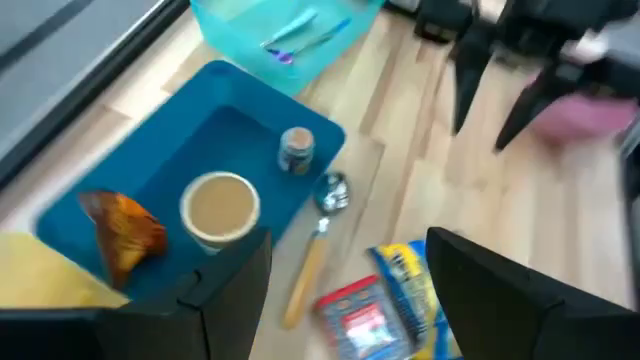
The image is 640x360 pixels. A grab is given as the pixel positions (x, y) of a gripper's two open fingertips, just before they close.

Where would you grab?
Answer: [[176, 232], [269, 205]]

